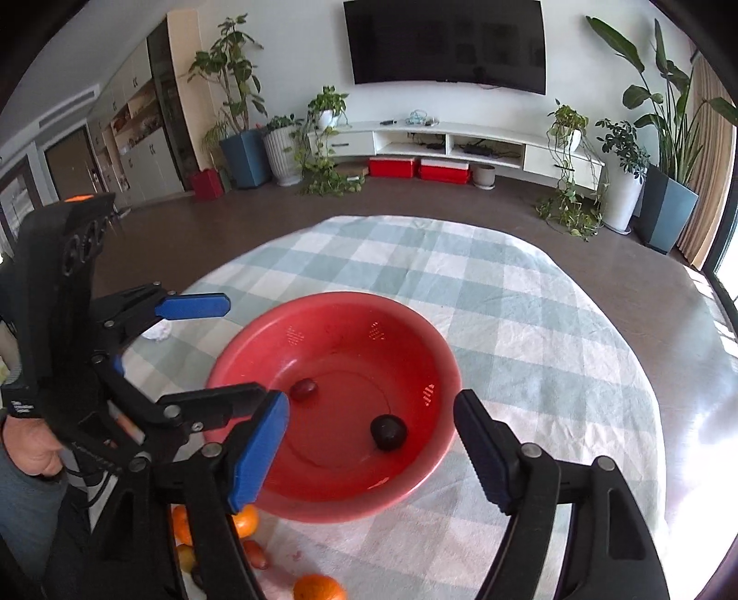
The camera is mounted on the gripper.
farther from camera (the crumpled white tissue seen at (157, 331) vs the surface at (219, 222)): The surface at (219, 222).
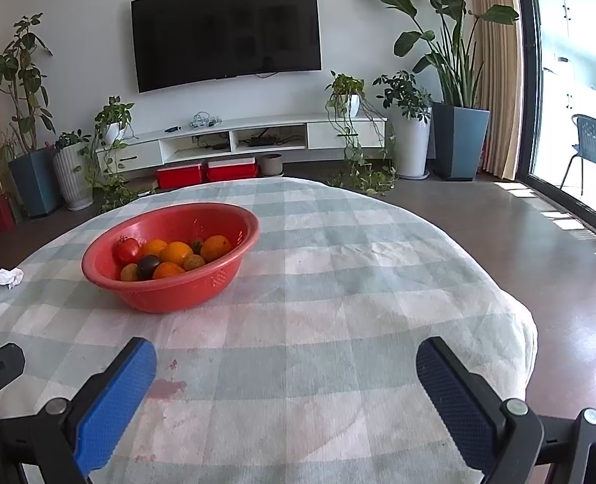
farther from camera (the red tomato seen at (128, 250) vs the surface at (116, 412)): The red tomato seen at (128, 250).
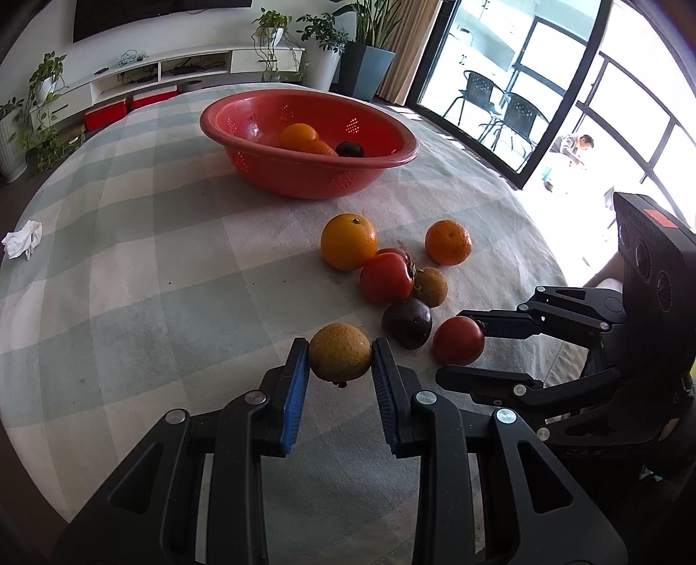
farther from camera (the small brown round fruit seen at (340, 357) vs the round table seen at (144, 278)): The round table.
